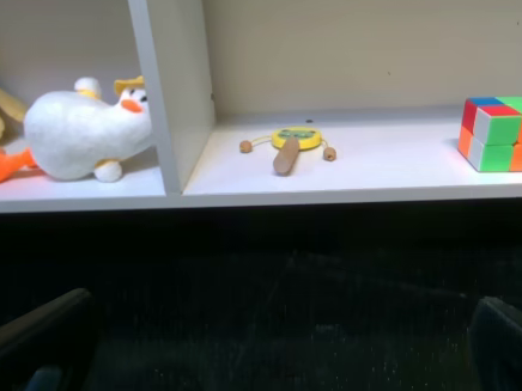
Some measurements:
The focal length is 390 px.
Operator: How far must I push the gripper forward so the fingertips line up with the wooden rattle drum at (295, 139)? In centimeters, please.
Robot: Roughly 28.5 centimeters ahead of the tips.
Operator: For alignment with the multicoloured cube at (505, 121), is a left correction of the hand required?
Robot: No
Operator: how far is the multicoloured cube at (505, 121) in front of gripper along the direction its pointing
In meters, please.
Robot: It's 0.222 meters.
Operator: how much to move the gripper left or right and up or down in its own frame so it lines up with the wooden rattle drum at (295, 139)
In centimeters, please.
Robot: To line the gripper up with the wooden rattle drum at (295, 139) in its own frame, it should move 0.5 centimeters to the right and 7.4 centimeters down.
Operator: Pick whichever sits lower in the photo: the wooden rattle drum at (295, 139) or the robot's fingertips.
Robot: In the photo, the robot's fingertips appear lower than the wooden rattle drum at (295, 139).
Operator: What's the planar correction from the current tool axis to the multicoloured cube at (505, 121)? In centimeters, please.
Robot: The gripper should go 17.0 centimeters to the right and 3.1 centimeters down.
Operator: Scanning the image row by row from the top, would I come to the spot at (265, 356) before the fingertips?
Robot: No.
